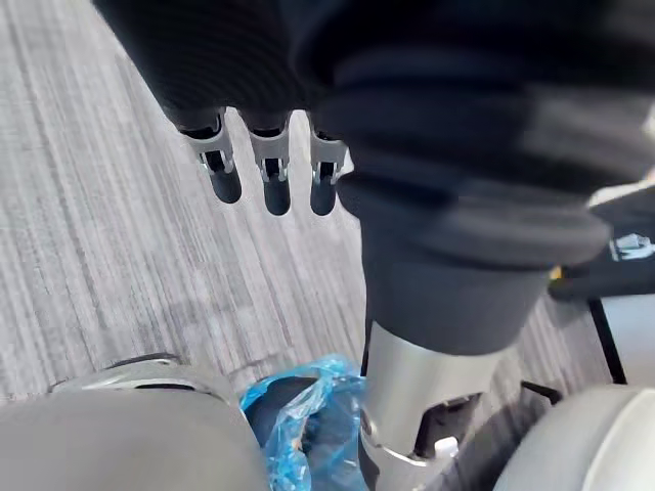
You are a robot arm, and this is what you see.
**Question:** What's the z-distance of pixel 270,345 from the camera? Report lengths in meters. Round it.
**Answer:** 0.59

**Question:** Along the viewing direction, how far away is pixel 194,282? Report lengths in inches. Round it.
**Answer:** 21

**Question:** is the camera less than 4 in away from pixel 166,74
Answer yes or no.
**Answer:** Yes.

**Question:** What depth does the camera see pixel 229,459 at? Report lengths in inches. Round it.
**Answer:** 6

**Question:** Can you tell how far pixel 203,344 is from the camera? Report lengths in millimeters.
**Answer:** 536

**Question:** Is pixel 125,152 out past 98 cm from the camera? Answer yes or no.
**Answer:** No.

